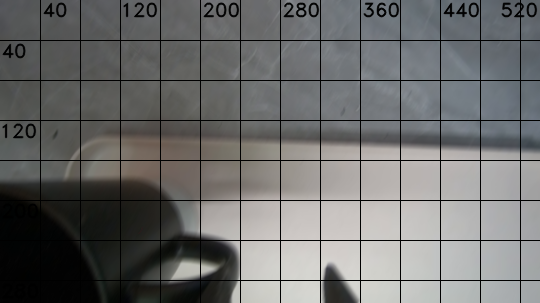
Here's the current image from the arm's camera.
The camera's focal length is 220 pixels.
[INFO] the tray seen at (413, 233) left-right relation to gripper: right
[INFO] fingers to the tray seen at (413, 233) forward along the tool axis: 0.063 m
